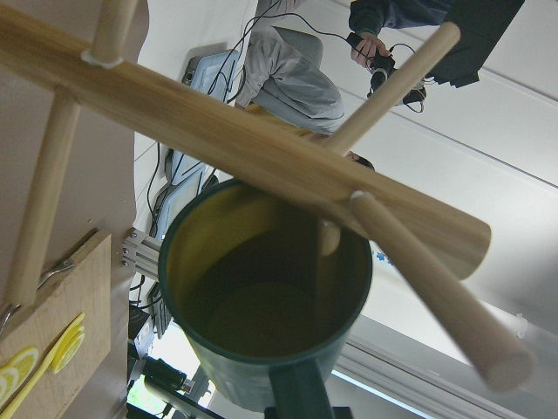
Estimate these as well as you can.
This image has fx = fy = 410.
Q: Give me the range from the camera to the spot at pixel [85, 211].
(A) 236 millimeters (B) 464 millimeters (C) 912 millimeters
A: (B) 464 millimeters
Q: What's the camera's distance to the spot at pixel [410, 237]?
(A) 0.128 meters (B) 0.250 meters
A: (A) 0.128 meters
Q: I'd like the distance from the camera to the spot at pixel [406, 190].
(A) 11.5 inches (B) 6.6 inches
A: (B) 6.6 inches
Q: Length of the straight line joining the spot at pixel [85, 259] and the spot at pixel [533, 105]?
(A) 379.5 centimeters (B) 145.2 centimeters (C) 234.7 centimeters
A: (C) 234.7 centimeters
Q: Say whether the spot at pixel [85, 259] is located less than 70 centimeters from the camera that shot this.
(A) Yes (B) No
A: (A) Yes
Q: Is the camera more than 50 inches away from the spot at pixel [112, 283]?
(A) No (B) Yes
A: (A) No
